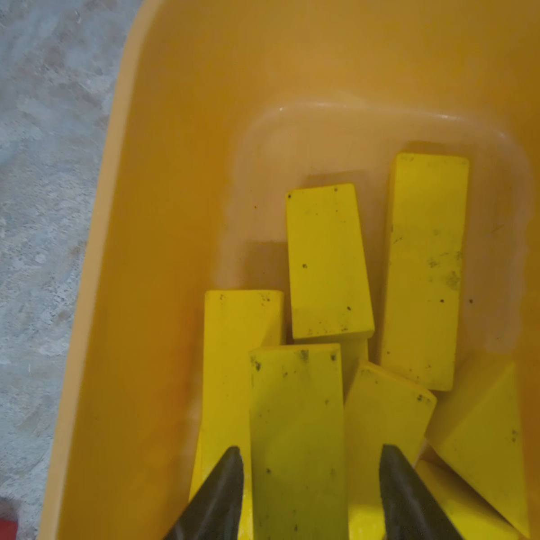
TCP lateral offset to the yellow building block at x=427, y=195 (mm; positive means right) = 47
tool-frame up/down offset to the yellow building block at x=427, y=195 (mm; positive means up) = 63
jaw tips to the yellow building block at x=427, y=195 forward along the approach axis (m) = 0.065
